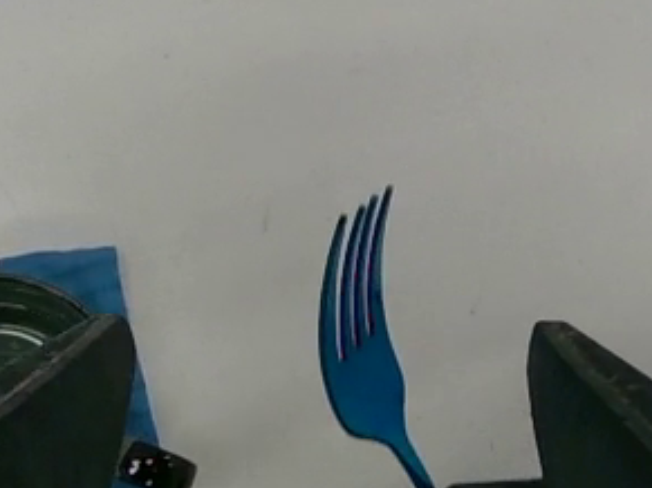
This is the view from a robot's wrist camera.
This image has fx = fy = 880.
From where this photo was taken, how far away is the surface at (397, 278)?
448 mm.
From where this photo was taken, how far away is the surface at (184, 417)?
399 mm.
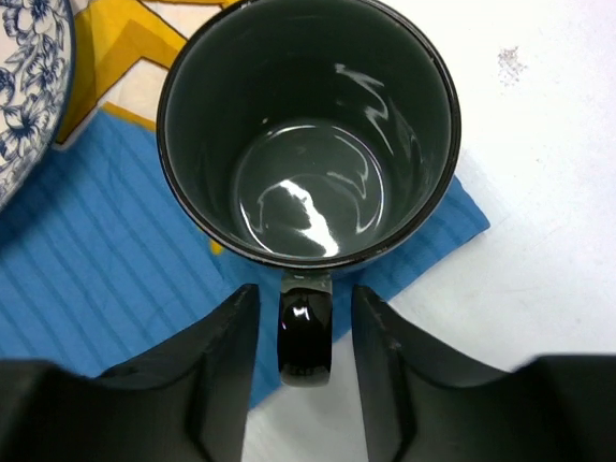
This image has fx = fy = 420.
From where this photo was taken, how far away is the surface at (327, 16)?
137 mm.
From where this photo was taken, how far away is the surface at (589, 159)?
211 mm.
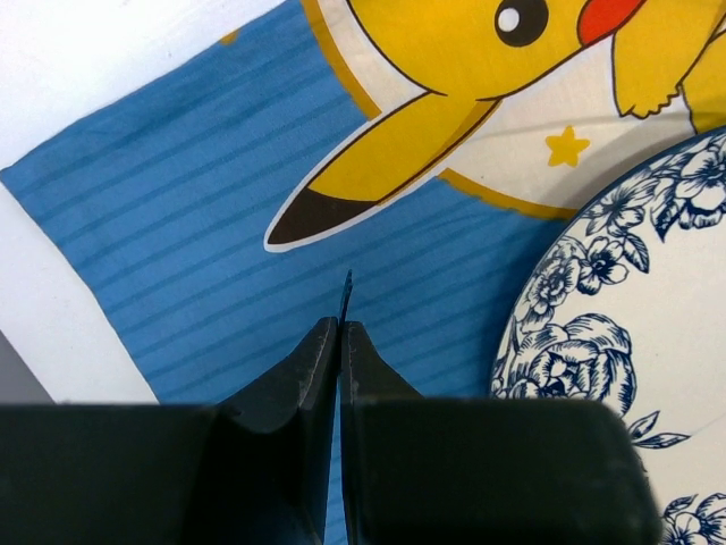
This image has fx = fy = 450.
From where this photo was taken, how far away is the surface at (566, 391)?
196 mm.
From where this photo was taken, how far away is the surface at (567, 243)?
166 mm.
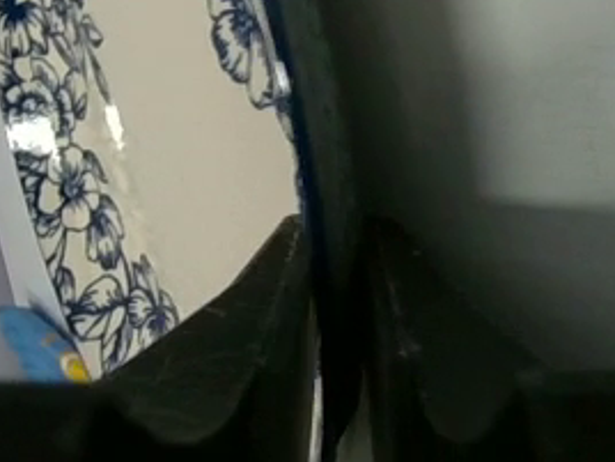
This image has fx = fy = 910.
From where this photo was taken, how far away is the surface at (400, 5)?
127 mm.
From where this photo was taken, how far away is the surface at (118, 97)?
236 mm.
